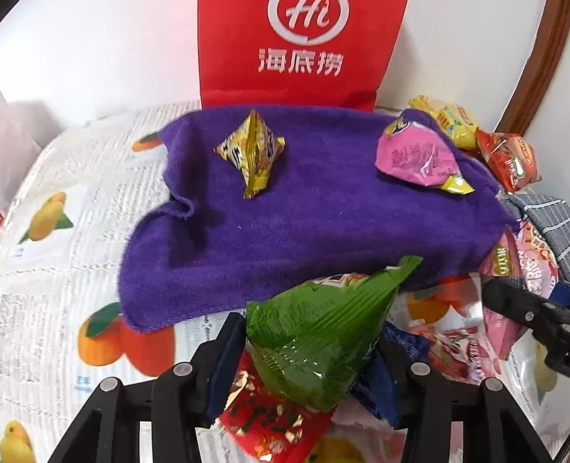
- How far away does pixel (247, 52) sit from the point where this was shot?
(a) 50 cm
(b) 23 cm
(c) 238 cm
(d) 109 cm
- b
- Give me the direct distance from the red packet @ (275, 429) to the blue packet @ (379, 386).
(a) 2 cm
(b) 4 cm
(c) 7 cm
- c
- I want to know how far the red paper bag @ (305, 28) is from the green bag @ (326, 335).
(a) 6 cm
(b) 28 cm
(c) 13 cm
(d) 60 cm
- b
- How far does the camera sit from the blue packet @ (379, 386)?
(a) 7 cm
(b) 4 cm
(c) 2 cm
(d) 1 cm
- a
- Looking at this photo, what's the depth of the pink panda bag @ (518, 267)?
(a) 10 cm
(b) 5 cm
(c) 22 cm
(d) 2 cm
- a
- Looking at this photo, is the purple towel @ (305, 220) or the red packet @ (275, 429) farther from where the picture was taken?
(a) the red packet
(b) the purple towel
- b
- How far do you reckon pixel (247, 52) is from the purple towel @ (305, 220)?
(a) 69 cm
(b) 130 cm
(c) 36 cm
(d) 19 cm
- d
